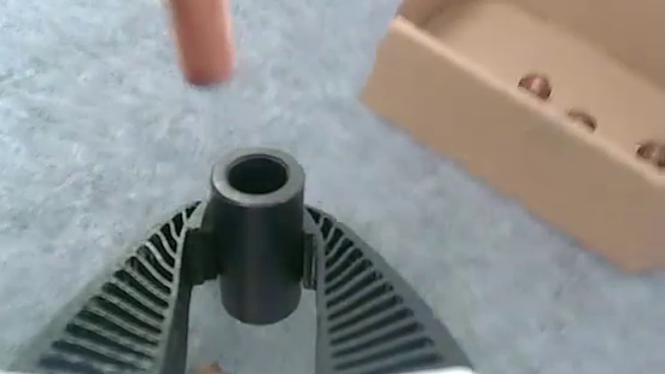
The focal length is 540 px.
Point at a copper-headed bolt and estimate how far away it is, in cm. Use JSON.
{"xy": [535, 83], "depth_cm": 36.5}
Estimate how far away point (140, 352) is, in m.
0.082
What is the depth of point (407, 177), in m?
0.322
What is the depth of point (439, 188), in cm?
32.1
